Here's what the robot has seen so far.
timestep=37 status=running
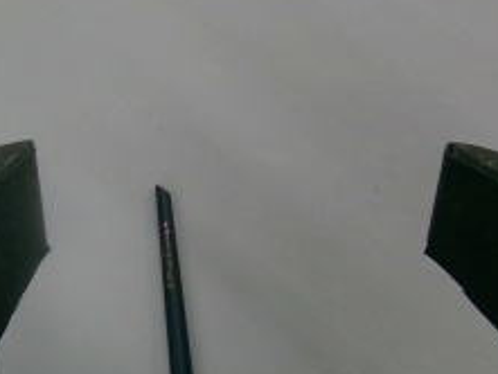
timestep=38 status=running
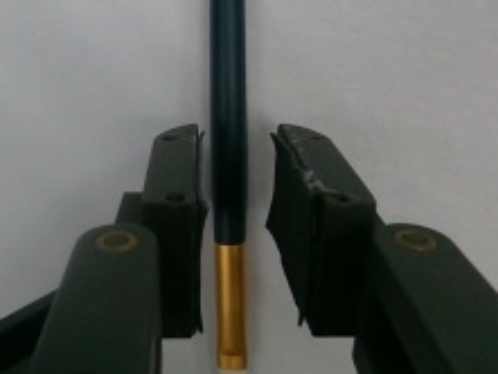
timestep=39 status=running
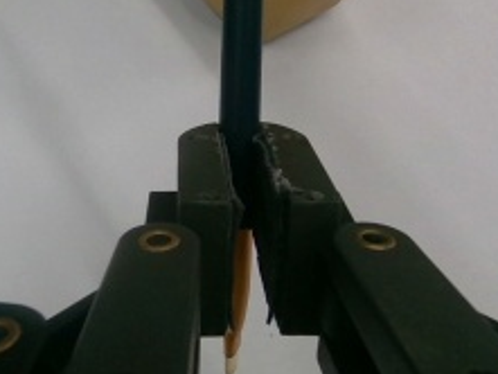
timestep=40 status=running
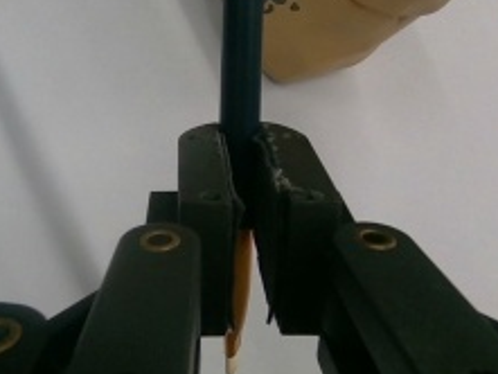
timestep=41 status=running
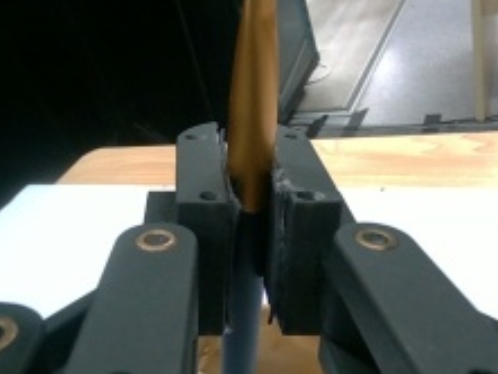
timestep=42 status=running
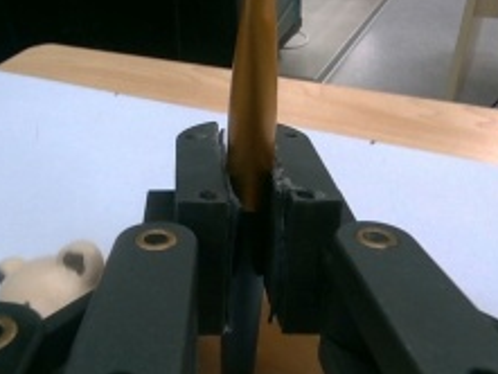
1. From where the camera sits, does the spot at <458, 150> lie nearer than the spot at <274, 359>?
nope
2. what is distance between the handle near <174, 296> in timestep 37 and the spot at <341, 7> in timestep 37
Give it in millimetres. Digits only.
139
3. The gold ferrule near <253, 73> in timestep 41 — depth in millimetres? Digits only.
89
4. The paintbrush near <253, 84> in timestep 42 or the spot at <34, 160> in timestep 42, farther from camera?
spot at <34, 160> in timestep 42
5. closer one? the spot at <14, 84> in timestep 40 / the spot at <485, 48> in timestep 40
spot at <14, 84> in timestep 40
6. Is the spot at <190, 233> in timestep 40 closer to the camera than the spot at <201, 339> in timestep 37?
yep
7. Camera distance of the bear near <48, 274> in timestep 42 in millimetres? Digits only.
103
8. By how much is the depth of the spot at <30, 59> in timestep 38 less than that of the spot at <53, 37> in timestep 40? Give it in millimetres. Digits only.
69
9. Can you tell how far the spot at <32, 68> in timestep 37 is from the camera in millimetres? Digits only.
190
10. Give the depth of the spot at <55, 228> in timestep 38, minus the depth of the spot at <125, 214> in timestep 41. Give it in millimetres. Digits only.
-325
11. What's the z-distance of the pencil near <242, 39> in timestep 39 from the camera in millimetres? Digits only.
101
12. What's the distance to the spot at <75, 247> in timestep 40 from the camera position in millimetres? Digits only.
157
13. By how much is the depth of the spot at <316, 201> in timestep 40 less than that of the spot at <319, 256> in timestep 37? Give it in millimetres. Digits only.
95
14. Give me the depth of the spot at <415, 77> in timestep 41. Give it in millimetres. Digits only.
1951
